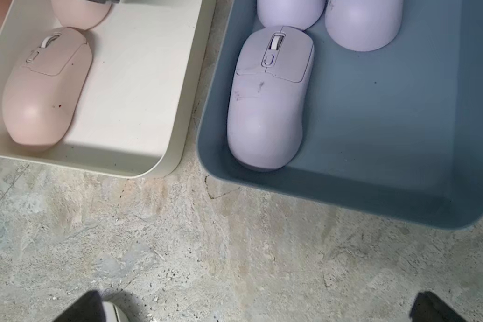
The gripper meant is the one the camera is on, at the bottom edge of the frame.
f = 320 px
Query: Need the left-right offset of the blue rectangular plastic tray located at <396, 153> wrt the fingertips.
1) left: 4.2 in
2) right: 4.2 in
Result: 2
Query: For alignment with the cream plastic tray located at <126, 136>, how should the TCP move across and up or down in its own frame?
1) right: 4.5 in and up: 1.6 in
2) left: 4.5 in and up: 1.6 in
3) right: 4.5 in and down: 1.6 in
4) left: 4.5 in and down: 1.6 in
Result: 4
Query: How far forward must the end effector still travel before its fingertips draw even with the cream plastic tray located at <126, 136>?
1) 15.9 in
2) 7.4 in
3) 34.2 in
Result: 2
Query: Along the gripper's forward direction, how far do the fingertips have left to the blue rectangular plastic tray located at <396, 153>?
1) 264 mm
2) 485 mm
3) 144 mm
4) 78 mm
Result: 3
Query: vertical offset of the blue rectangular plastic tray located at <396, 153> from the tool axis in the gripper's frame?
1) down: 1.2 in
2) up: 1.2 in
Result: 1
